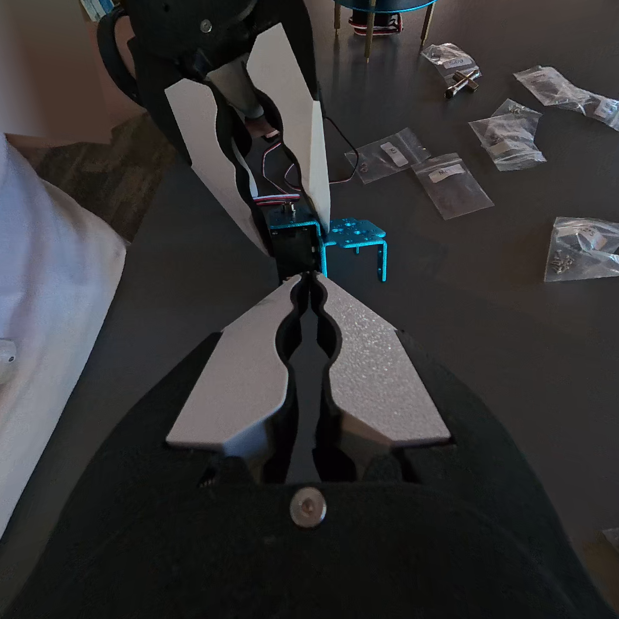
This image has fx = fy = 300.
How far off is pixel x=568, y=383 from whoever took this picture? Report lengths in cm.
The camera is 17.2 centimeters from pixel x=568, y=383.
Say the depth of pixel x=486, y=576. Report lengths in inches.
It's roughly 1.7 inches from the lens.
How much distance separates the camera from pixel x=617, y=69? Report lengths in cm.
Close to 28.4 centimeters.
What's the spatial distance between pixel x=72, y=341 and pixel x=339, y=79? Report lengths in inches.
Looks like 13.2 inches.
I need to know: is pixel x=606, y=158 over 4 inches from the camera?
yes
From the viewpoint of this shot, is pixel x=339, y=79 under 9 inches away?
no
